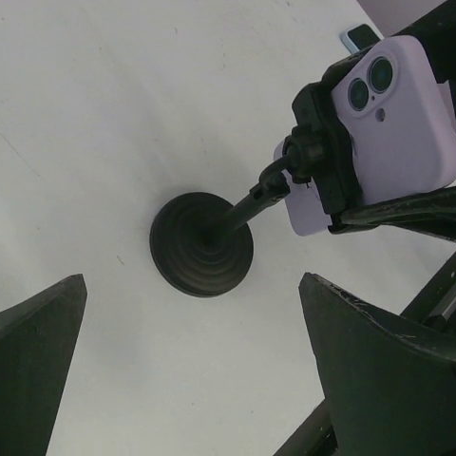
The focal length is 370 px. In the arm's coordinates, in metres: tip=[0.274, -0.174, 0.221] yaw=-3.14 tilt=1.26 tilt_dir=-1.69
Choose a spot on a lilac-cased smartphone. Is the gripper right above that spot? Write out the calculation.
Lilac-cased smartphone: at (388, 100)
Where the gripper would land: (113, 329)
Error right in the image: about 0.089 m
Error up in the image: about 0.086 m
Image right, in the arm's axes = (cos(yaw), sin(yaw)) = (cos(-3.14), sin(-3.14)) = (-1.000, -0.002)
Image up, in the arm's axes = (-sin(yaw), cos(yaw)) = (0.002, -1.000)
Move = error right * image right + error up * image up = 0.089 * (-1.000, -0.002) + 0.086 * (0.002, -1.000) = (-0.089, -0.086) m
Goal = tip + move = (0.274, -0.174) + (-0.089, -0.086) = (0.185, -0.260) m
Distance to move = sqrt((-0.089)^2 + (-0.086)^2) = 0.124 m
Lined up (within 0.02 m)? 0.124 >= 0.02, so no
